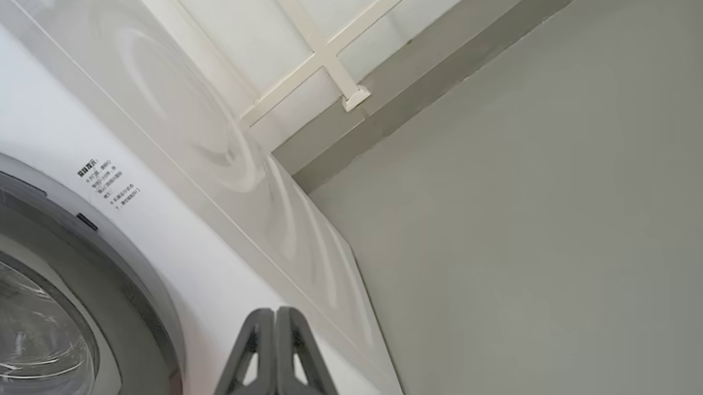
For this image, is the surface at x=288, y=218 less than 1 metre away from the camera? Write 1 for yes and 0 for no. 1
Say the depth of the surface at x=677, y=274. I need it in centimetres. 58.8 centimetres.
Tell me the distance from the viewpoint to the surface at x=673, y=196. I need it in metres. 0.676 metres.
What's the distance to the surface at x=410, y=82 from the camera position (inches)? 50.0 inches.
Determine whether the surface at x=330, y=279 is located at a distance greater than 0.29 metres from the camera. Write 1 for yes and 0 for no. 1
